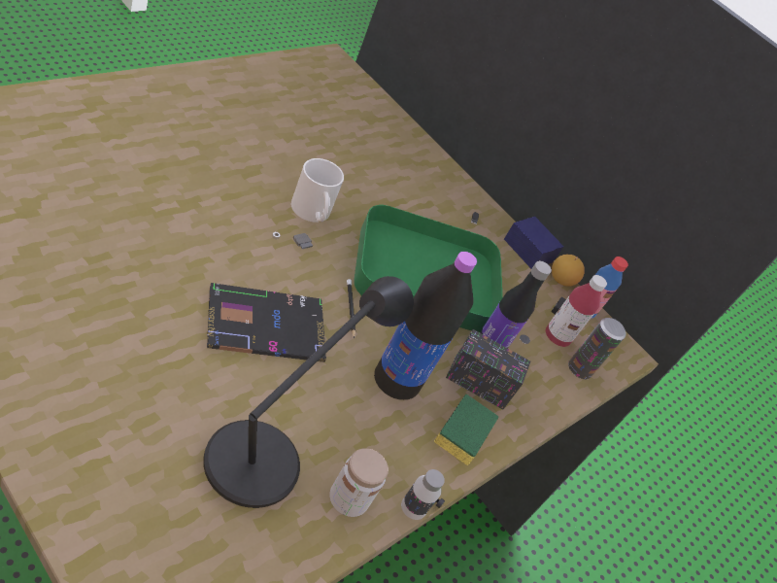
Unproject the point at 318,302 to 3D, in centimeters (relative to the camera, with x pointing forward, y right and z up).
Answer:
(149.8, -12.8, -2.0)

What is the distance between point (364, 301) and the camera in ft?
3.977

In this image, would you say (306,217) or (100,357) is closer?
(100,357)

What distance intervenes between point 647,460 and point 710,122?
1.499 meters

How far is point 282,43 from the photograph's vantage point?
12.364ft

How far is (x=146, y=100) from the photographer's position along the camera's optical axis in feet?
5.693

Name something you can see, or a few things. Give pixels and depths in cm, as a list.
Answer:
- bottle (516, 307): 146.3 cm
- jar (358, 482): 117.3 cm

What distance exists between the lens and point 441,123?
212.0 centimetres

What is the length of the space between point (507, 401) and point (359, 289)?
0.346 metres

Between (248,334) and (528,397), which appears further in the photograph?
(528,397)

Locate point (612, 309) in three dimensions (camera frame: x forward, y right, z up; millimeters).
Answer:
(1900, 517, -41)

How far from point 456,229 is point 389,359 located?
1.463 ft

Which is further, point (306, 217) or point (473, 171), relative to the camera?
point (473, 171)

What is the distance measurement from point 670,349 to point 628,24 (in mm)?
698

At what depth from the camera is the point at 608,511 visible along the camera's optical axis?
101.30 inches

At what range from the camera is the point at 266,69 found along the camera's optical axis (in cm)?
196.7

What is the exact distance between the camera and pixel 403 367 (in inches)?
53.78

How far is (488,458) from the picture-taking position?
4.601ft
